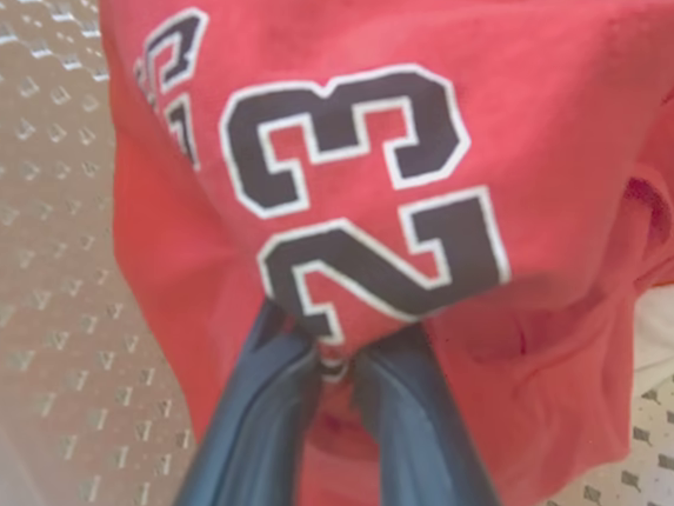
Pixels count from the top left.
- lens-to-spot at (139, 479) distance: 190 millimeters
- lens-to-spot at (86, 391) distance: 186 millimeters
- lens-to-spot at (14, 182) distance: 172 millimeters
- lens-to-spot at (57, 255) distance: 188 millimeters
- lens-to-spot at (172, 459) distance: 203 millimeters
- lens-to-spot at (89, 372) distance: 190 millimeters
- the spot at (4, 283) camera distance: 169 millimeters
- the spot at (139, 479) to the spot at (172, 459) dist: 15 millimeters
